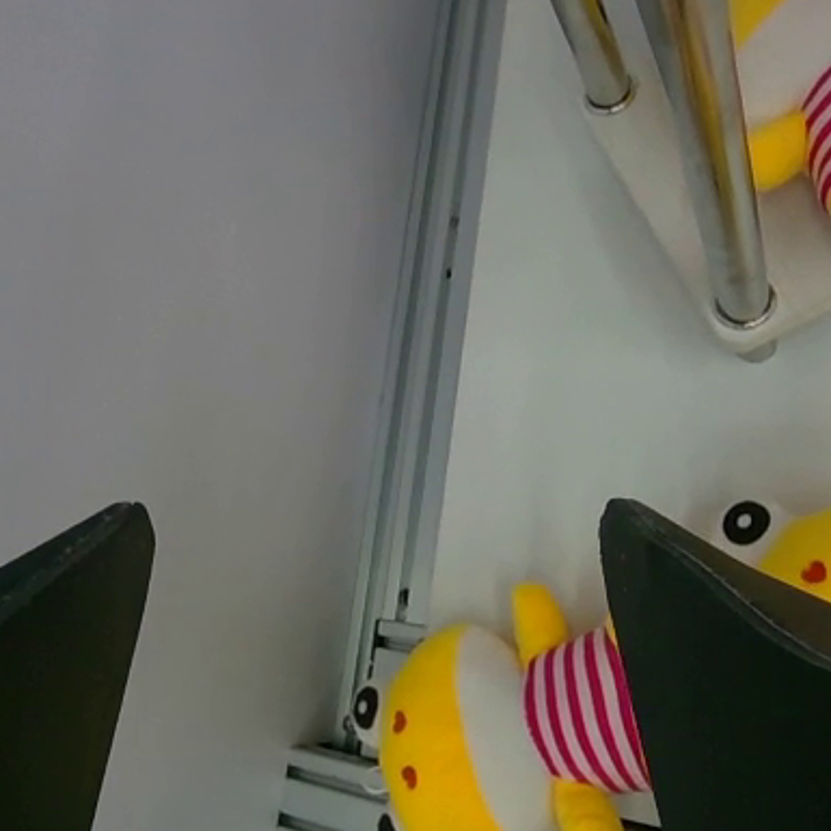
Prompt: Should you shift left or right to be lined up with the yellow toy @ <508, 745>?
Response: right

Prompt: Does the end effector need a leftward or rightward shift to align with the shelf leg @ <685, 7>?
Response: right

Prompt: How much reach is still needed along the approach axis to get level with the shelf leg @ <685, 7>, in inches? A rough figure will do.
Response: 6 inches

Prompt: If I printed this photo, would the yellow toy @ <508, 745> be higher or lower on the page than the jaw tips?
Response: lower

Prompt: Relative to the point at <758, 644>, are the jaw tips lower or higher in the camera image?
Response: higher

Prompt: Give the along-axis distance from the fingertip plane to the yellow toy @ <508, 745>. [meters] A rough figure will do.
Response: 0.06 meters

